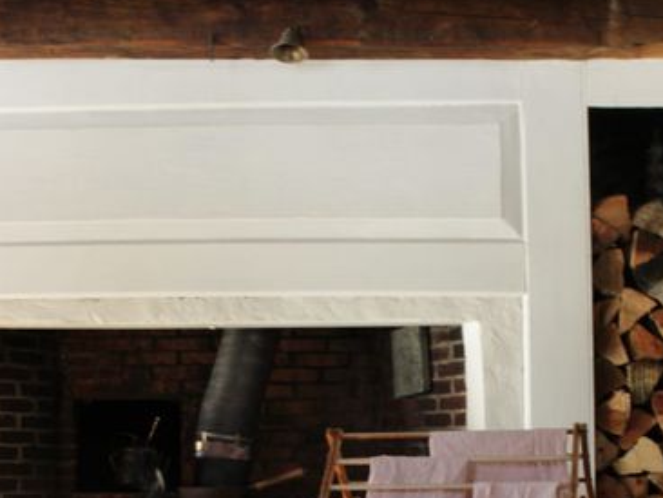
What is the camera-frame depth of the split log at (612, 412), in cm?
409.4
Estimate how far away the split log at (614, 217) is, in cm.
414.1
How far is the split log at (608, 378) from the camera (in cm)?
412.9
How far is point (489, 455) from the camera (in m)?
3.383
